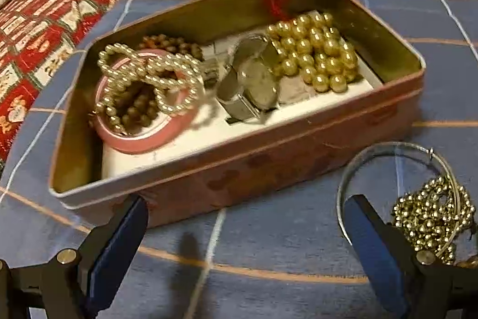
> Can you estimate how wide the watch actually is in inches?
1.4 inches
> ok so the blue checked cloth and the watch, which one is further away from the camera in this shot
The watch
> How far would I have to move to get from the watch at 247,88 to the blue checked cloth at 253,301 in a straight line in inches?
4.5 inches
